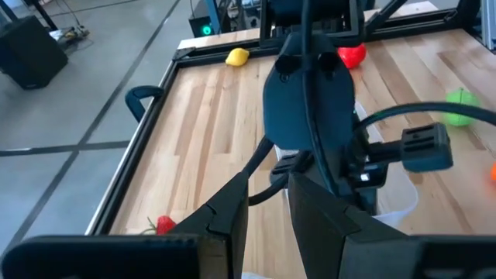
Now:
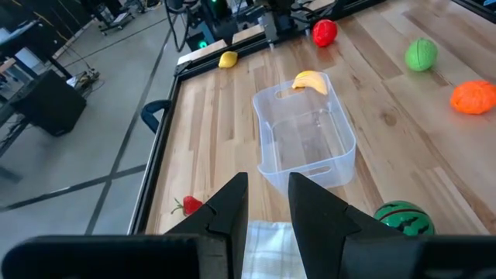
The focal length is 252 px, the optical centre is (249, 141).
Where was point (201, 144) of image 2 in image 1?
[191, 151]
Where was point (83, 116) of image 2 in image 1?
[61, 74]
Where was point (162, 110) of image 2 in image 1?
[151, 98]
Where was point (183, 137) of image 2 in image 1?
[170, 136]
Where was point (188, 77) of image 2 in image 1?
[188, 65]
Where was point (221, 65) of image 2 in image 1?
[228, 61]
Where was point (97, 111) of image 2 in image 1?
[78, 72]
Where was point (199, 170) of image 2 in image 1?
[183, 183]
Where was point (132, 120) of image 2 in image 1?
[114, 91]
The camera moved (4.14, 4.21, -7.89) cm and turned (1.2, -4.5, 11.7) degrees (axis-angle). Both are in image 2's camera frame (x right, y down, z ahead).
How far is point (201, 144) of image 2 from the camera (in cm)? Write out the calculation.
Same point in image 1: (191, 151)
Lens distortion: small
Without the rotation = (191, 151) rotated by (-1.2, 4.5, -11.7) degrees = (215, 165)
Disparity in y = 165 - 144 = 21 px
Pixels from centre = 165 - 141 = 24 px
Depth = (focal length * move down - pixels from centre * move ahead) / disparity = (252 * 4.21 - 24 * (-7.89)) / 21 = (1060.92 - (-189.36)) / 21 = 1250.28 / 21 = 59.5 cm
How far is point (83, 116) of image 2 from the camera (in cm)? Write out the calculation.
Same point in image 1: (61, 74)
Lens distortion: small
Without the rotation = (61, 74) rotated by (-1.2, 4.5, -11.7) degrees = (82, 118)
Disparity in y = 118 - 116 = 2 px, too small to triangulate
Estimated depth: about 350.7 cm
